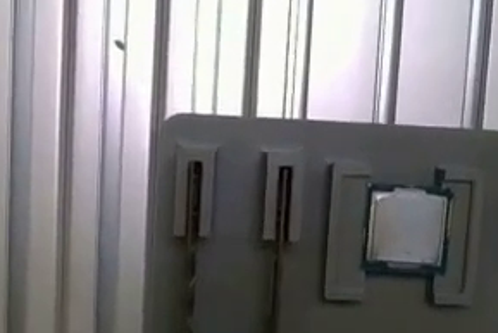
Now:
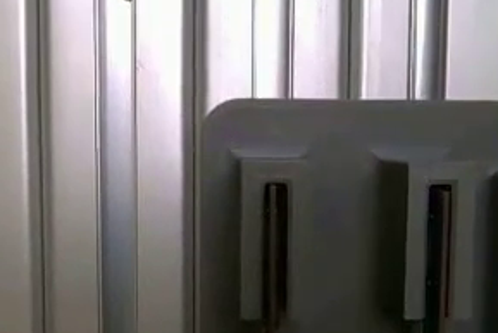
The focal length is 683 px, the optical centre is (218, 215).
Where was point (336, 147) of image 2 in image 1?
[237, 144]
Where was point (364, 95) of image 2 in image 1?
[257, 114]
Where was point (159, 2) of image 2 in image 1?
[140, 54]
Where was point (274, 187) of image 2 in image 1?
[194, 163]
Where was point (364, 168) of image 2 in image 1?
[254, 157]
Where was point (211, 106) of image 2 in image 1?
[167, 117]
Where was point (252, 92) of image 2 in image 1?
[192, 109]
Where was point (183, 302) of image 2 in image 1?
[146, 231]
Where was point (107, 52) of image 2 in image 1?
[108, 81]
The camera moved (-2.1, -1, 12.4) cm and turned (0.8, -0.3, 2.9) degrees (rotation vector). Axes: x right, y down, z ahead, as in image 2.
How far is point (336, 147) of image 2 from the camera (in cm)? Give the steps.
In image 1: (237, 144)
Lens distortion: small
Without the rotation = (237, 144) rotated by (-0.8, 0.3, -2.9) degrees = (237, 153)
Parallax in x = 237 - 336 = -99 px
Pixels from centre = 237 - 218 = 19 px
Depth = (focal length * move right - pixels from centre * move ahead) / parallax = (683 * (-2.1) - 19 * 12.4) / (-99) = (-1434.3 - 235.6) / (-99) = -1669.9 / (-99) = 16.9 cm
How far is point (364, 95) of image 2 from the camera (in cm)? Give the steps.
In image 1: (257, 114)
Lens distortion: small
Without the rotation = (257, 114) rotated by (-0.8, 0.3, -2.9) degrees = (256, 122)
Parallax in x = 256 - 364 = -108 px
Pixels from centre = 256 - 218 = 38 px
Depth = (focal length * move right - pixels from centre * move ahead) / parallax = (683 * (-2.1) - 38 * 12.4) / (-108) = (-1434.3 - 471.2) / (-108) = -1905.5 / (-108) = 17.6 cm
